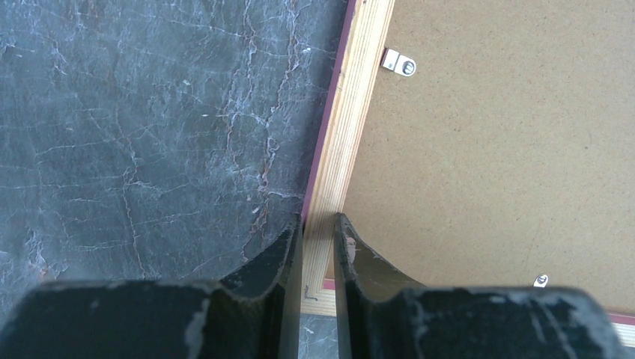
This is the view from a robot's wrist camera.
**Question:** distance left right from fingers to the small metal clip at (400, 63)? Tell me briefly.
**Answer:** Looks like 0.036 m to the right.

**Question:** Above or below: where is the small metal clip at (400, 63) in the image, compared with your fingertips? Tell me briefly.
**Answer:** In the image, the small metal clip at (400, 63) is above the fingertips.

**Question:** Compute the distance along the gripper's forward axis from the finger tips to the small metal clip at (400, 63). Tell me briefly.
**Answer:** The small metal clip at (400, 63): 0.049 m.

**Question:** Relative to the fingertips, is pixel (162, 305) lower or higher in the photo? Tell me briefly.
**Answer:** Pixel (162, 305) is lower in the photo.

